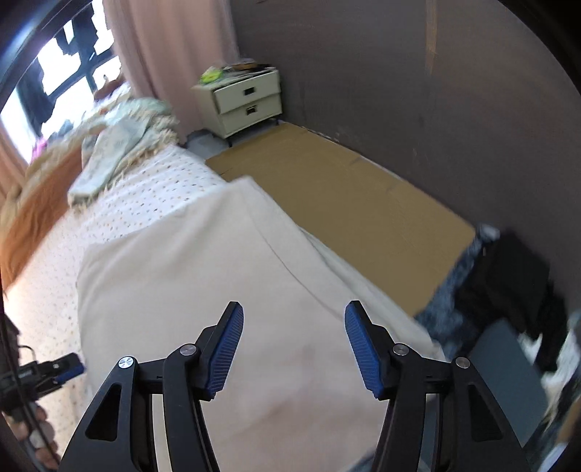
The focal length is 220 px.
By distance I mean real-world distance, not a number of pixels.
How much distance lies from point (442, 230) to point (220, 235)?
87.8 cm

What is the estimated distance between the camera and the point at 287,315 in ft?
0.669

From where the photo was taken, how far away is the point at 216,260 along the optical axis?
0.244 m

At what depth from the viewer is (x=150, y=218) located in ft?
1.139

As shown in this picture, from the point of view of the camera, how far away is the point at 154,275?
0.241 m

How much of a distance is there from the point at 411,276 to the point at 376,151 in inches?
26.44

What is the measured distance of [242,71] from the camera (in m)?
1.006

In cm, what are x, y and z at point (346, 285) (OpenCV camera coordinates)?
(5.2, 3.5, 21.2)

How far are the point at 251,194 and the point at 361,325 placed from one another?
0.235 meters

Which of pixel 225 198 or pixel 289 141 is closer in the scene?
pixel 225 198

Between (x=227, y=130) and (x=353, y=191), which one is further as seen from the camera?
(x=227, y=130)

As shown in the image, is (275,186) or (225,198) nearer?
(225,198)

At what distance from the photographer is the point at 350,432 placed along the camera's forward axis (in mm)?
137

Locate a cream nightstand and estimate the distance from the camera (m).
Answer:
[247,102], 1.104 m

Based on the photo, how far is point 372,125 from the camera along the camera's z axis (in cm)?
92.1

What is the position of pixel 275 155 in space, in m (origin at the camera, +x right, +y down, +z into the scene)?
(-0.101, -0.530, 1.166)

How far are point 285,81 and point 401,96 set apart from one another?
77.9 cm

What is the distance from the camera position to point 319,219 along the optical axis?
2.878 feet
